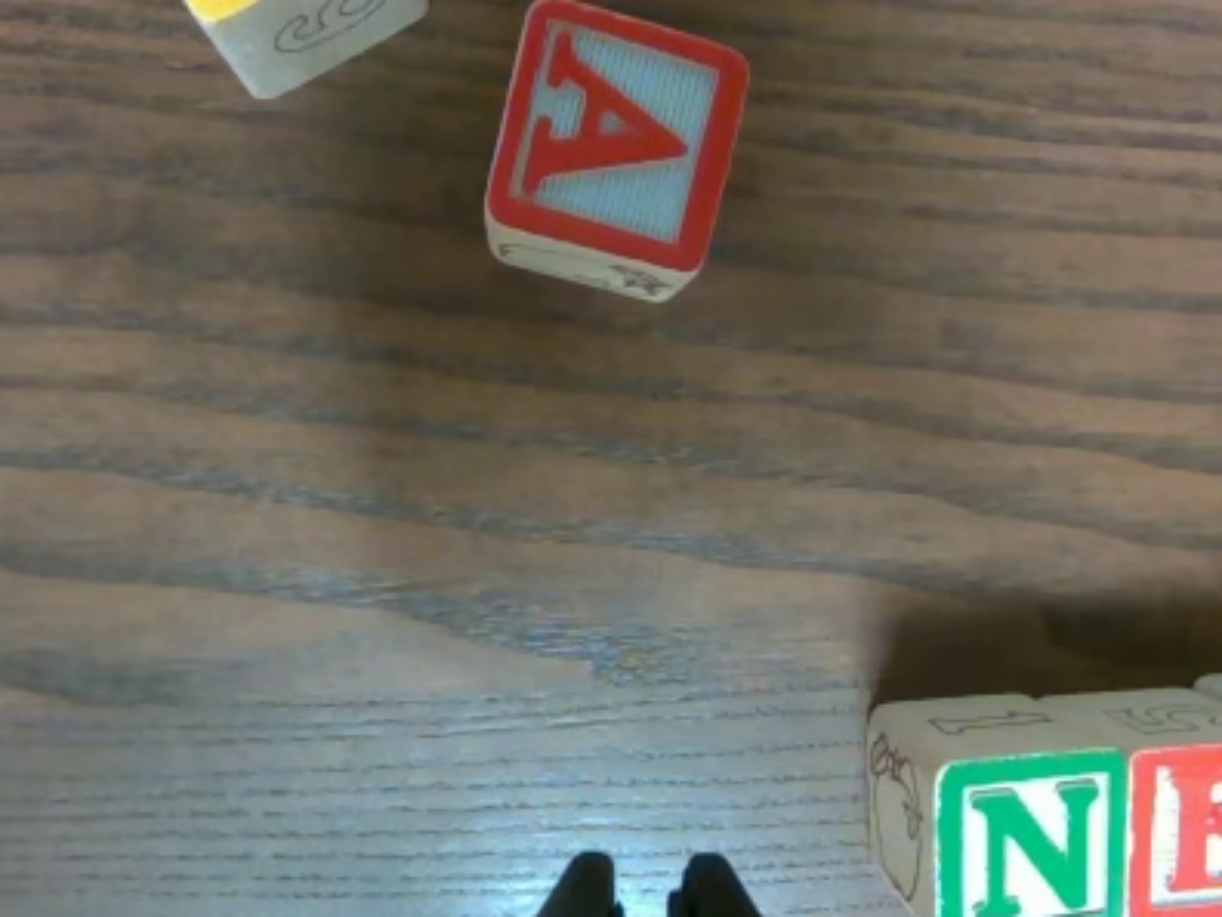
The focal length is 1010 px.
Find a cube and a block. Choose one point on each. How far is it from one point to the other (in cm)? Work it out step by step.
Cube: at (998, 850), depth ≈ 14.7 cm
Block: at (621, 112), depth ≈ 12.7 cm
Offset in the image plane ≈ 11.4 cm
Depth offset = 14.7 - 12.7 = 2.0 cm
Straight-line distance = sqrt(offset in the image plane^2 + depth offset^2) = sqrt(11.4^2 + 2.0^2) = 11.6 cm
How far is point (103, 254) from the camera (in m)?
0.149
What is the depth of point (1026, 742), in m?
0.152
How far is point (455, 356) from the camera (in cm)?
15.7
